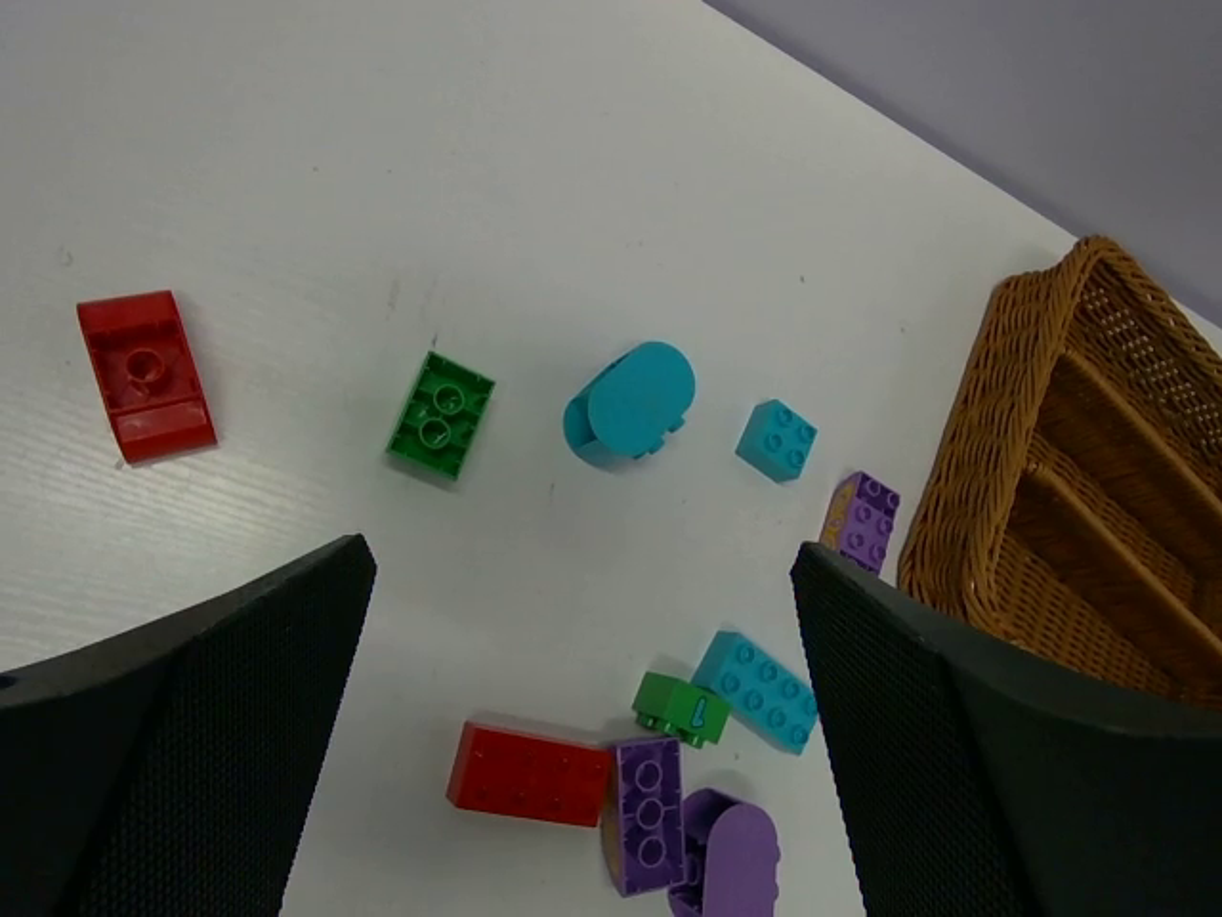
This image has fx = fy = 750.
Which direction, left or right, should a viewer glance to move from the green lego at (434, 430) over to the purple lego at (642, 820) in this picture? right
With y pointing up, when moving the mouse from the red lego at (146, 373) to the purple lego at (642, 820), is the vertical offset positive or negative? negative
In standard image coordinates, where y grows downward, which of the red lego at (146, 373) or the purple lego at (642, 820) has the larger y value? the purple lego
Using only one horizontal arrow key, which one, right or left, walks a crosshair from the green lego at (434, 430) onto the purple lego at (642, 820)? right
